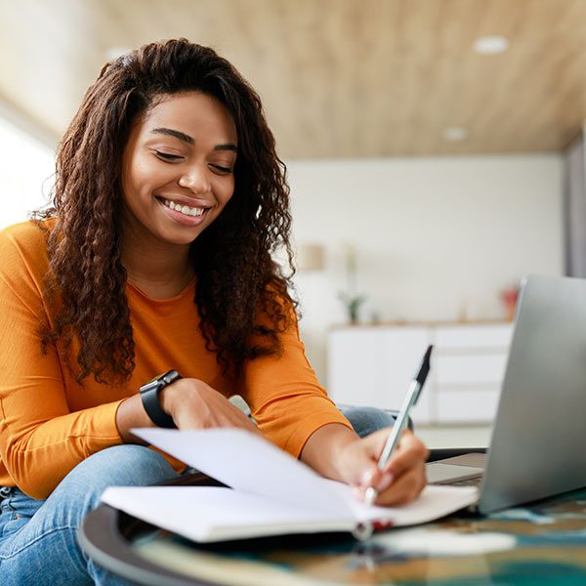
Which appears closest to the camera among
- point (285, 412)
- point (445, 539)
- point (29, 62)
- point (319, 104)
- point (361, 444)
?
point (445, 539)

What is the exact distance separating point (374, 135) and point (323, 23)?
8.16 ft

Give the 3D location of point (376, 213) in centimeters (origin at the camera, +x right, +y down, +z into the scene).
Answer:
(81, -77, 755)

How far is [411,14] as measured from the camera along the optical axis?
3.96 metres

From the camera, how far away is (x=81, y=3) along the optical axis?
12.7ft

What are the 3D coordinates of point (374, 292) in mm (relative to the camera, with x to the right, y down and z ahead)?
(787, -5, 7500)

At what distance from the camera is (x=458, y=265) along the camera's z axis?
291 inches

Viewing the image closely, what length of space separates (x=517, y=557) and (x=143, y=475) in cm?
46

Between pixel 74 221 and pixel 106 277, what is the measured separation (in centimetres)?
11

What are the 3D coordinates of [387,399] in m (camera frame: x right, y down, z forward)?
(0.83, 0.94, 6.84)

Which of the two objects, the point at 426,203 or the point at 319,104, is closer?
the point at 319,104

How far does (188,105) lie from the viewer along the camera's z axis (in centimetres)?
127

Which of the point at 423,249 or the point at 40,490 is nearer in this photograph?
the point at 40,490

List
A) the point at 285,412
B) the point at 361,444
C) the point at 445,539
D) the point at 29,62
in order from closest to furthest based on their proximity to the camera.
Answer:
the point at 445,539
the point at 361,444
the point at 285,412
the point at 29,62

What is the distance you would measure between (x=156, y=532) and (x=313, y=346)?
22.2 feet

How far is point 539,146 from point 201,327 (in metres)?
6.33

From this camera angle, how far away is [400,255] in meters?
7.46

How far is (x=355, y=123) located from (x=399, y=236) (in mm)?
1703

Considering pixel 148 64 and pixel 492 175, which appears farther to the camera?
pixel 492 175

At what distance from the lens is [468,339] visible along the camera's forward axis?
673 centimetres

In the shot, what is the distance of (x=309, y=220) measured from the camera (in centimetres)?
761

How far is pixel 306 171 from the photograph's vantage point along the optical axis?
7.63m

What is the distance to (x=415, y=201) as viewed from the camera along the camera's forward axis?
24.6 ft
